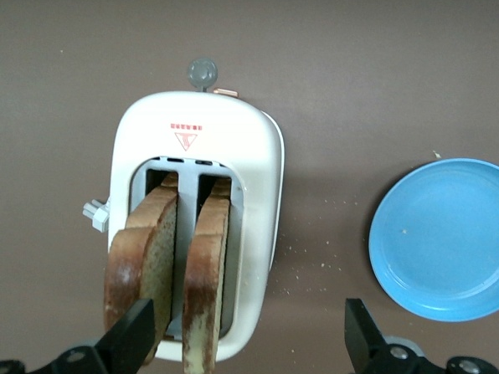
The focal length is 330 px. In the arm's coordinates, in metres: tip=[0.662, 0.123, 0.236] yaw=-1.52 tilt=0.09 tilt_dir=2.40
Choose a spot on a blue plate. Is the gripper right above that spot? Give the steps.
Blue plate: pixel (455, 237)
Spot straight below the gripper: (265, 243)
Offset right in the image: about 0.220 m
Offset up in the image: about -0.046 m
Image right, in the arm's axes = (cos(yaw), sin(yaw)) = (cos(-1.52), sin(-1.52)) = (0.051, -0.999)
Image up, in the arm's axes = (-sin(yaw), cos(yaw)) = (0.999, 0.051)
Move = offset right * image right + offset up * image up = 0.220 * (0.051, -0.999) + (-0.046) * (0.999, 0.051) = (-0.035, -0.222) m
New position = tip + move = (0.662, 0.123) + (-0.035, -0.222) = (0.627, -0.099) m
Length of the move = sqrt((-0.035)^2 + (-0.222)^2) = 0.225 m
Lined up (within 0.02 m)? 0.225 >= 0.02, so no
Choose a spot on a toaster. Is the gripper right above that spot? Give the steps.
Toaster: pixel (251, 146)
Spot straight below the gripper: (265, 243)
Offset right in the image: about -0.008 m
Offset up in the image: about 0.077 m
Image right, in the arm's axes = (cos(yaw), sin(yaw)) = (cos(-1.52), sin(-1.52)) = (0.051, -0.999)
Image up, in the arm's axes = (-sin(yaw), cos(yaw)) = (0.999, 0.051)
Move = offset right * image right + offset up * image up = -0.008 * (0.051, -0.999) + 0.077 * (0.999, 0.051) = (0.077, 0.012) m
New position = tip + move = (0.662, 0.123) + (0.077, 0.012) = (0.739, 0.135) m
Length of the move = sqrt(0.077^2 + 0.012^2) = 0.078 m
Lined up (within 0.02 m)? 0.078 >= 0.02, so no
